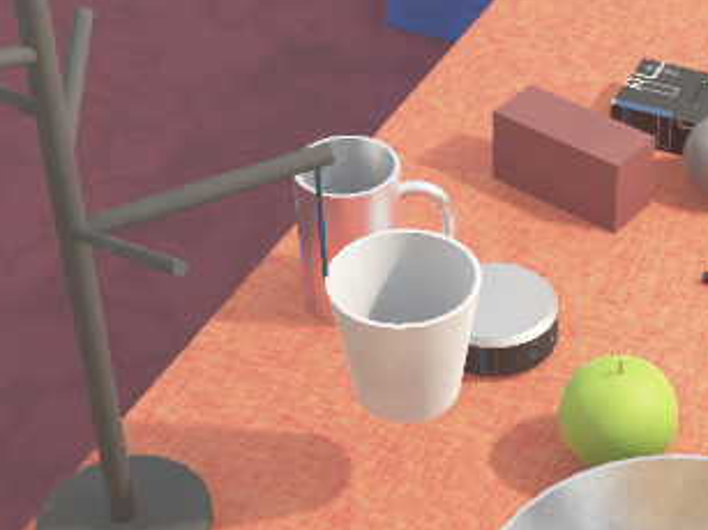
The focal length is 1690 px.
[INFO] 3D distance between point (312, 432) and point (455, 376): 139 mm
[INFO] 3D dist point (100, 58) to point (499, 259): 1520 mm
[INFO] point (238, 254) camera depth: 2224 mm
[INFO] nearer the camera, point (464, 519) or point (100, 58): point (464, 519)
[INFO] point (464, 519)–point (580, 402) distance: 98 mm
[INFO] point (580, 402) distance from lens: 1009 mm
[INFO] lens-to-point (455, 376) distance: 981 mm
